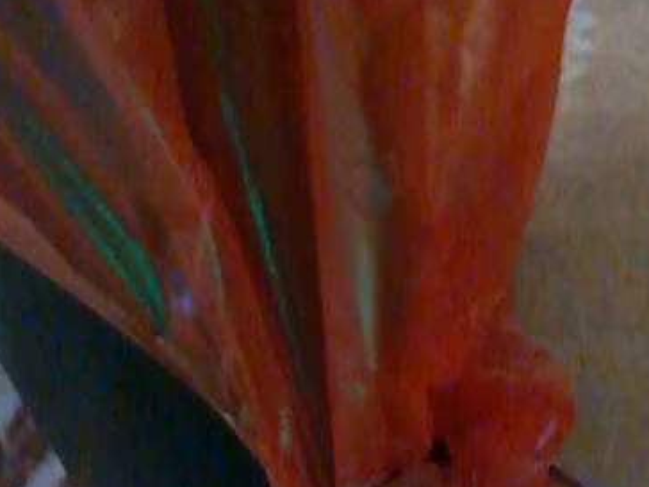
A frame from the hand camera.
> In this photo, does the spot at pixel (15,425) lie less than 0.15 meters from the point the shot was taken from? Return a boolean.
False
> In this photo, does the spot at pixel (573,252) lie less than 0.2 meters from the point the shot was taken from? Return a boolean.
False
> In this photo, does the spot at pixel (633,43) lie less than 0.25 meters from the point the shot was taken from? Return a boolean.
False
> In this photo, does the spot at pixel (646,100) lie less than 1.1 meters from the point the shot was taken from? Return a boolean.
True
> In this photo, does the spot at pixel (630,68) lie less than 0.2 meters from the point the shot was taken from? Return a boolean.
False
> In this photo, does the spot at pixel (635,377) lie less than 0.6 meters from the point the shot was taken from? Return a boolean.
True
